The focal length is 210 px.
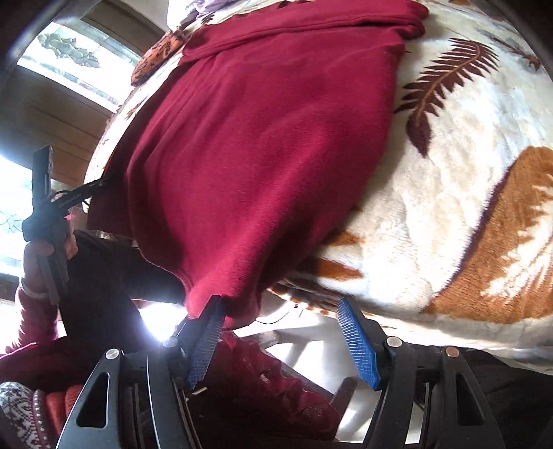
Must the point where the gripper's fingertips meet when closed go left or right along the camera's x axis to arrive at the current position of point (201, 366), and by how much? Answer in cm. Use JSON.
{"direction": "left", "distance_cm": 3.2}

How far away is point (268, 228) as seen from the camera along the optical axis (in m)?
0.107

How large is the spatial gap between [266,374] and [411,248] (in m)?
0.258

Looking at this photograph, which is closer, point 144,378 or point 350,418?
point 144,378

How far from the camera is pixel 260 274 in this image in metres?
0.124

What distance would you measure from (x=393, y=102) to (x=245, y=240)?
0.118 meters

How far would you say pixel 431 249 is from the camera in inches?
3.26

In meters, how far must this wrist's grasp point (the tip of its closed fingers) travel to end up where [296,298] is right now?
0.017

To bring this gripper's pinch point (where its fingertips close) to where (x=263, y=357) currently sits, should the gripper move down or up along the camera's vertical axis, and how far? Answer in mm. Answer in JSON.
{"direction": "down", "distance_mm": 127}

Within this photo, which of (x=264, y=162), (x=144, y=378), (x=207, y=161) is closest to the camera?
(x=144, y=378)

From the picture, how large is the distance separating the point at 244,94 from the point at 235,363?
0.304 m

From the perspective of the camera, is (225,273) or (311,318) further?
(311,318)

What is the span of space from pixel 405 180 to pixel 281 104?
0.294 feet

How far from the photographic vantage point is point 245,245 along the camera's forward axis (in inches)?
4.45

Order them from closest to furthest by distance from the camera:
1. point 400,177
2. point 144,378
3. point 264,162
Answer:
point 144,378 → point 400,177 → point 264,162

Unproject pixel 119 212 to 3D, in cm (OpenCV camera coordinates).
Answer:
(-19.5, -4.1, 20.7)

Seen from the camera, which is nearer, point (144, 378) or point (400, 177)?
point (144, 378)

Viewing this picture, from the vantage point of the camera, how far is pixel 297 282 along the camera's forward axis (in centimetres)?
12.8

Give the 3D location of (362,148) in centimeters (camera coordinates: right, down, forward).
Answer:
(4.2, -4.8, 9.2)

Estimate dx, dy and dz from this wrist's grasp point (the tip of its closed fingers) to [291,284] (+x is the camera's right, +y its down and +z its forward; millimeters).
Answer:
(7, -12, 6)

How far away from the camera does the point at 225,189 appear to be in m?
0.131

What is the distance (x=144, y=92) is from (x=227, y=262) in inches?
21.70

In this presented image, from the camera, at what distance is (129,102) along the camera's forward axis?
0.419 metres

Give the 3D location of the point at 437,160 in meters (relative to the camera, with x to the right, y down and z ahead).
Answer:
(0.081, -0.044, 0.080)

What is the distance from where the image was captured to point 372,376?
0.062 metres

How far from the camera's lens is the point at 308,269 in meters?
0.120

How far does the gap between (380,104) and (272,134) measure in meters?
0.065
